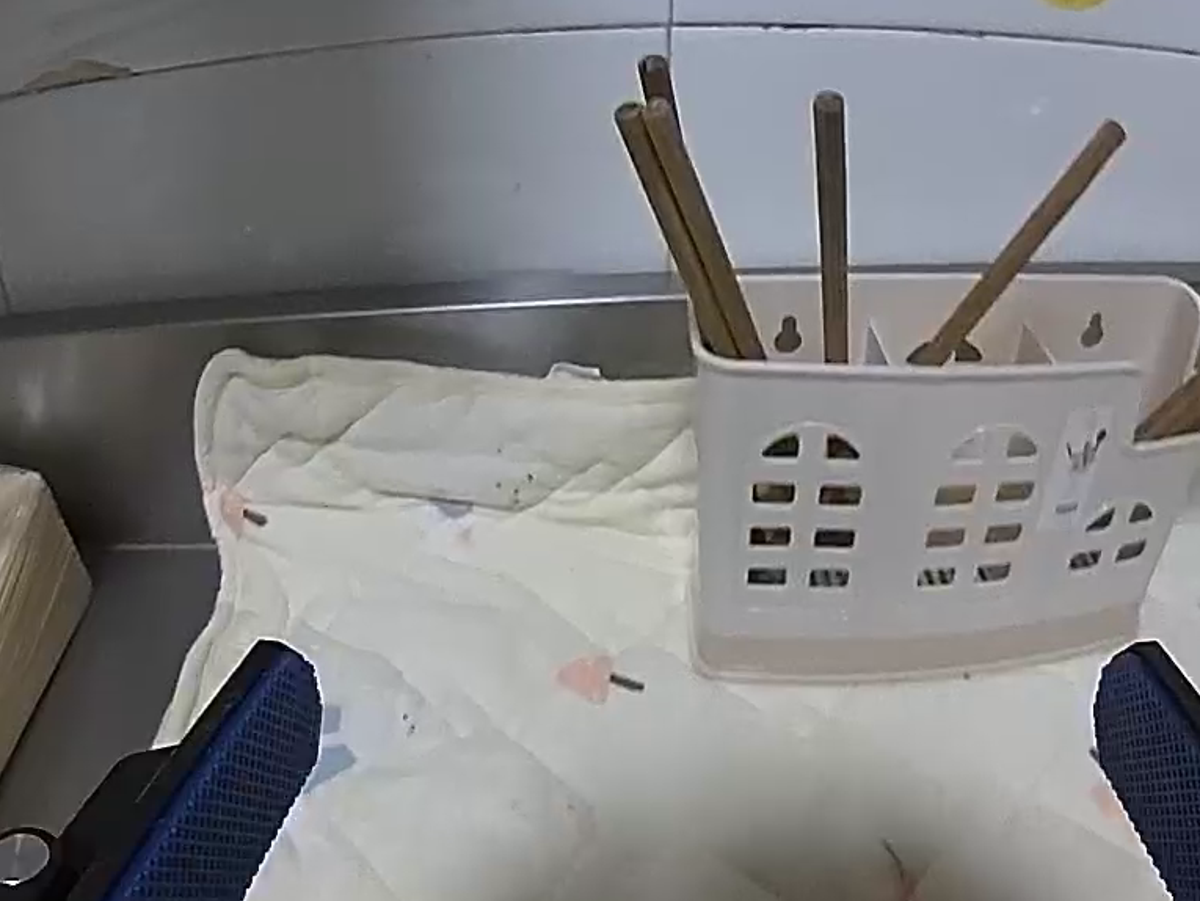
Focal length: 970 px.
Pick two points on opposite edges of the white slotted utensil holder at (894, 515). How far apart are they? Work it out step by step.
Real size: about 15.3 cm
Edge pixels: (948, 275), (948, 671)
Size in pixels = 671 - 275 = 396 px
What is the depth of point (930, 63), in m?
0.391
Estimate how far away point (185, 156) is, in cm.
36.6
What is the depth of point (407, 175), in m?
0.387
